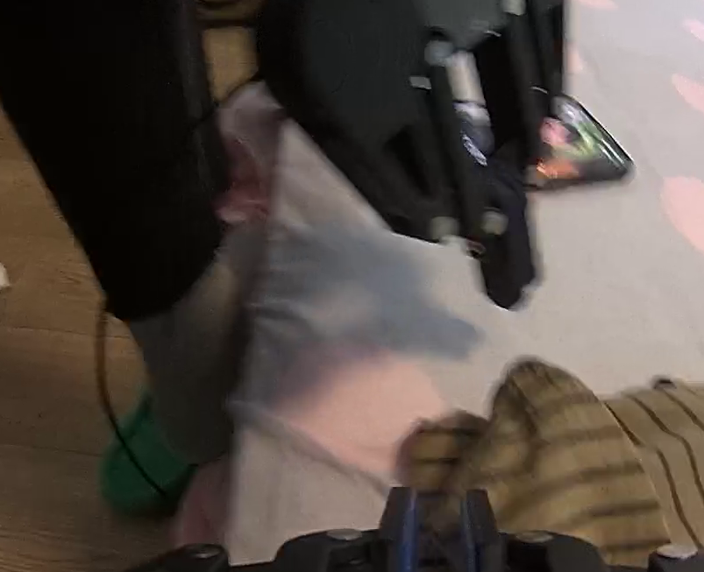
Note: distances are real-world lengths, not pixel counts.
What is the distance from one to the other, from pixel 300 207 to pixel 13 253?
0.77 metres

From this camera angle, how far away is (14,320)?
0.85 metres

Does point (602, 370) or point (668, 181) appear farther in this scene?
point (668, 181)

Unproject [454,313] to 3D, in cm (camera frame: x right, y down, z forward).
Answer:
(5.0, 1.3, 32.1)

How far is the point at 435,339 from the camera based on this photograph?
30.8cm

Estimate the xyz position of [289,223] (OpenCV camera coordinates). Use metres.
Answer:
(-0.032, -0.032, 0.338)

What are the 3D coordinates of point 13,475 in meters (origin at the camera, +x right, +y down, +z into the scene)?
(-0.421, 0.215, 0.703)

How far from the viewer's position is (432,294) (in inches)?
12.85

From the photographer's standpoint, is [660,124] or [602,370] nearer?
[602,370]

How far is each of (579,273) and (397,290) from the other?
0.377ft

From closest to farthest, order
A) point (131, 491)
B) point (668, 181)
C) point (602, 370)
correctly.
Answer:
point (602, 370)
point (668, 181)
point (131, 491)

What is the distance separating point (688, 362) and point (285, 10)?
0.968 feet

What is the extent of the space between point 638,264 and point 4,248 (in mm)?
913

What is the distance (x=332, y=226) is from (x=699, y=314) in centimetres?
22.5

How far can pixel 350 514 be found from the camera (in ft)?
0.80

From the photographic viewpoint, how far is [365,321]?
307 millimetres

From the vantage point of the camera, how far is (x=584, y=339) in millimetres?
330

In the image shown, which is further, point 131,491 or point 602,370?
point 131,491

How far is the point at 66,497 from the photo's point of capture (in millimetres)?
694

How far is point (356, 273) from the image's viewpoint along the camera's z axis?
32.6 cm

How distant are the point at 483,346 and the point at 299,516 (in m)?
0.12

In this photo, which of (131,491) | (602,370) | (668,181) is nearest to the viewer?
(602,370)

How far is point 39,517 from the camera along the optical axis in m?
0.67
